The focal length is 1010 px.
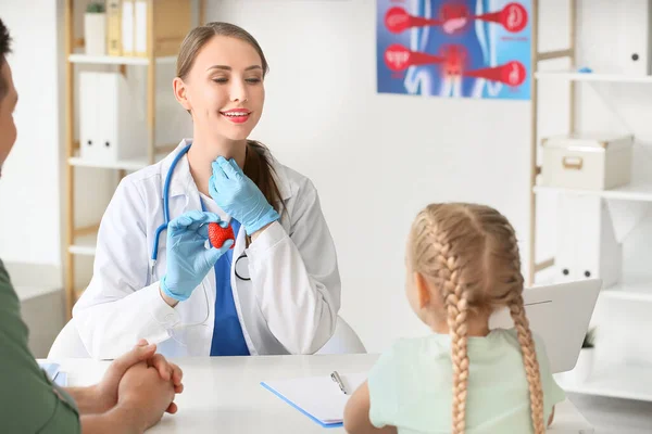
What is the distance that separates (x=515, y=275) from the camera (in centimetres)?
142

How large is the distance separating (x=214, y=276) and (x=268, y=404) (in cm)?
51

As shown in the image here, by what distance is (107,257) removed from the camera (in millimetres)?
2131

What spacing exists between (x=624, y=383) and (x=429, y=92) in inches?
50.6

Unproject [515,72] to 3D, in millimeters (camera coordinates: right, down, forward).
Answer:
(699, -535, 3711)

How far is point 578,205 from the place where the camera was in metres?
3.51

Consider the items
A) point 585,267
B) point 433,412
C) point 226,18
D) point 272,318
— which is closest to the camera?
point 433,412

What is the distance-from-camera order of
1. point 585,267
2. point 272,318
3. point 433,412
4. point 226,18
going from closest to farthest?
point 433,412 < point 272,318 < point 585,267 < point 226,18

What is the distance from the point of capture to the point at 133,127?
4062 millimetres

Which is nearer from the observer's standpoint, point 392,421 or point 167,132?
point 392,421

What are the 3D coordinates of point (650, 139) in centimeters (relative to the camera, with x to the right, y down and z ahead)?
(114, -27, 353)

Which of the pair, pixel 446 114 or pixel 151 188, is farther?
pixel 446 114

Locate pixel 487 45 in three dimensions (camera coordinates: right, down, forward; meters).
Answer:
(0.60, -0.64, 3.74)

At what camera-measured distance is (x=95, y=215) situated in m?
4.26

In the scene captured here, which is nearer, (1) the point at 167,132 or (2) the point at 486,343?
(2) the point at 486,343

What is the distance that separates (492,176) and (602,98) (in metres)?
0.49

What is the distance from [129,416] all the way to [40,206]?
272 centimetres

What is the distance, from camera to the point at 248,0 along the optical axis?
4117mm

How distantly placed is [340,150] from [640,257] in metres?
1.22

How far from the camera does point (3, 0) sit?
4109 millimetres

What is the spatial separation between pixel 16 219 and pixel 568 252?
223 centimetres

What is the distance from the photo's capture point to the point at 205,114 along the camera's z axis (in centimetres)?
218

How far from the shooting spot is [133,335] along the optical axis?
6.58ft
